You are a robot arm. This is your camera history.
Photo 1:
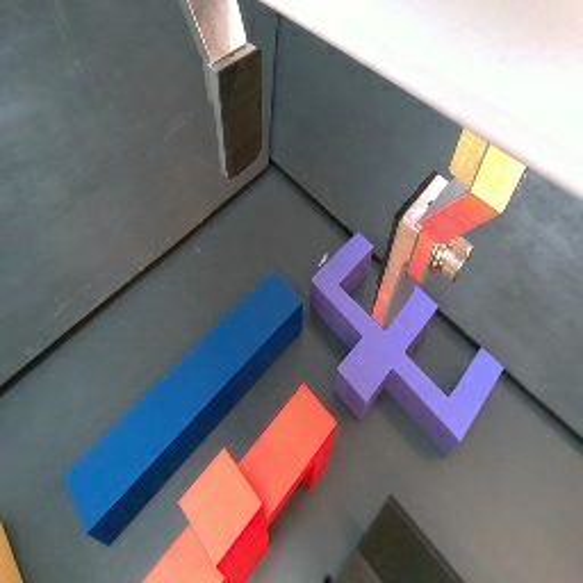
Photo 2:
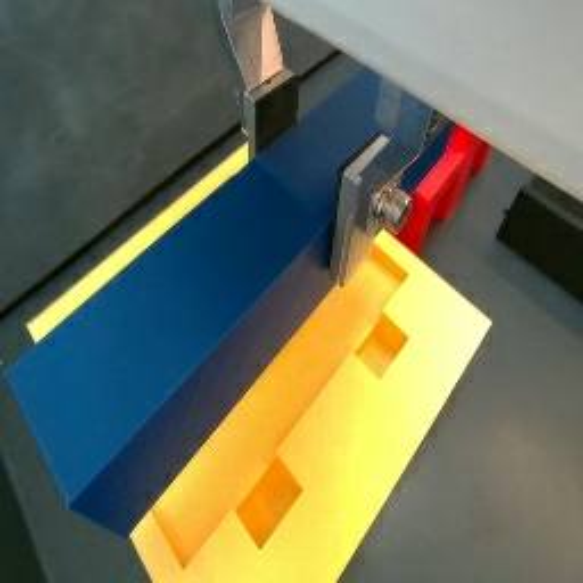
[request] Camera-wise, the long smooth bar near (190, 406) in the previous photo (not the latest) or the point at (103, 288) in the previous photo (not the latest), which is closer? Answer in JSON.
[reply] {"result": "long smooth bar near (190, 406) in the previous photo (not the latest)"}
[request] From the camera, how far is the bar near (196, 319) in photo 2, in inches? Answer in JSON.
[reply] {"result_in": 4.4}
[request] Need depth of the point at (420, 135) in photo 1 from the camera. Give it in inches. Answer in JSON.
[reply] {"result_in": 12.7}
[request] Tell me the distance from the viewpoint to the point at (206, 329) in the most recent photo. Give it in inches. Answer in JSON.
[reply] {"result_in": 4.4}
